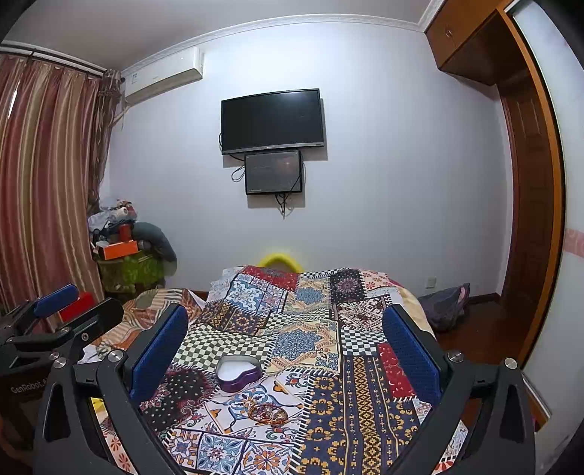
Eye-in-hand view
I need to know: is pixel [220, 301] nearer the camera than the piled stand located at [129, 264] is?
Yep
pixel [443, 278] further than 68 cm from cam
Yep
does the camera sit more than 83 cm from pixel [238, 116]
Yep
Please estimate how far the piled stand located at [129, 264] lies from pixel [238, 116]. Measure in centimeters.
About 135.1 cm, straight-line.
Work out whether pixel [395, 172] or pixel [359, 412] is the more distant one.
Pixel [395, 172], it's more distant.
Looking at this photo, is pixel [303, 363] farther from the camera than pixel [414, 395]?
Yep
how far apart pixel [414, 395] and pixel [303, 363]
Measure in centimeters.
It comes to 24.4 cm.
